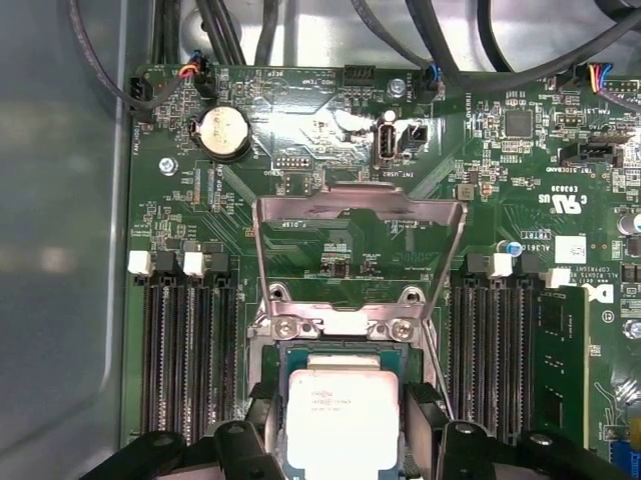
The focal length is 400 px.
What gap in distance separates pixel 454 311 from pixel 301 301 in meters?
0.063

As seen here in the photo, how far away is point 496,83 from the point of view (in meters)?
0.160

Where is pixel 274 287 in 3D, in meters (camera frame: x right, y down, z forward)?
(-0.019, 0.018, 0.164)

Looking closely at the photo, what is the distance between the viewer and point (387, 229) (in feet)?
0.543

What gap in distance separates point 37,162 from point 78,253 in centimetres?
3.5

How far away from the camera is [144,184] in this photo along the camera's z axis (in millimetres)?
166

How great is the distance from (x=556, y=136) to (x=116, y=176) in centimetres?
18.5

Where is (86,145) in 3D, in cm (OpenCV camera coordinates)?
(-8.4, -3.6, 14.0)

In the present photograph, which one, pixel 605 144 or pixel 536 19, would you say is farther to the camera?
pixel 536 19

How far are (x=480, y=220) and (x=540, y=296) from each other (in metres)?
0.038

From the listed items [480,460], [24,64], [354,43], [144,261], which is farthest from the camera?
[354,43]

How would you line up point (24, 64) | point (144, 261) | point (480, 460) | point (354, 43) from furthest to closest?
point (354, 43), point (144, 261), point (24, 64), point (480, 460)

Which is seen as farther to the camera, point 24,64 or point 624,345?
point 624,345

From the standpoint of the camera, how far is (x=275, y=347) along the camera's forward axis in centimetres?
16.2

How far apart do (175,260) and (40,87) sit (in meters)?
0.068

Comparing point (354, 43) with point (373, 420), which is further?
point (354, 43)

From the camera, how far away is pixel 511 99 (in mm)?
168

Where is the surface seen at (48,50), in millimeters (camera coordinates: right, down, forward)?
(-83, -59, 119)

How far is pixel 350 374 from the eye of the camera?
0.509ft

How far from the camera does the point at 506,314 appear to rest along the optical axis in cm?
16.1

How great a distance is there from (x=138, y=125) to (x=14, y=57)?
0.061m

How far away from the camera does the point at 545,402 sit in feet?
0.492

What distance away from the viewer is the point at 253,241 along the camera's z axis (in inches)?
6.50
